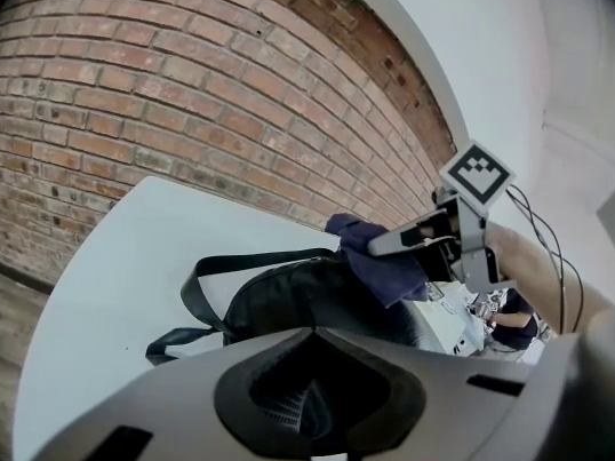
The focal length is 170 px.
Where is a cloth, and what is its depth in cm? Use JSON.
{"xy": [393, 278], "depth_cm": 20.3}
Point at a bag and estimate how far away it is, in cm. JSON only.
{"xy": [314, 292], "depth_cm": 25.9}
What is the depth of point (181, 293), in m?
0.173
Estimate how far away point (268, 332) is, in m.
0.188
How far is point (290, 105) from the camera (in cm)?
38.1
